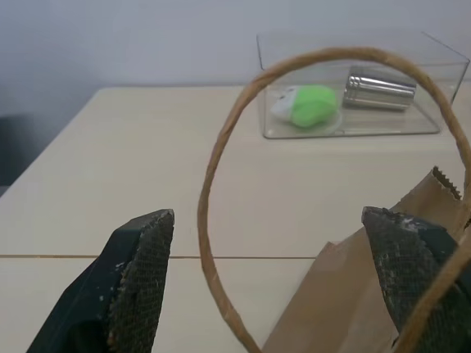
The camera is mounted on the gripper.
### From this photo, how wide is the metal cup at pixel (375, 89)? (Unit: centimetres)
Approximately 5.1 cm

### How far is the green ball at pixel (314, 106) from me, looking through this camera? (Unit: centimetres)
Approximately 42.7 cm

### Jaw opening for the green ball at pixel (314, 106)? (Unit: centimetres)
Approximately 6.0 cm

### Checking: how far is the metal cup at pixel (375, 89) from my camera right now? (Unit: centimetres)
Approximately 45.9 cm

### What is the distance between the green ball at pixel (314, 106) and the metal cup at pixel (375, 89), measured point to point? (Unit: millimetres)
Approximately 105 mm

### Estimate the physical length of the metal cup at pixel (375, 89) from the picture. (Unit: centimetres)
Approximately 9.9 cm

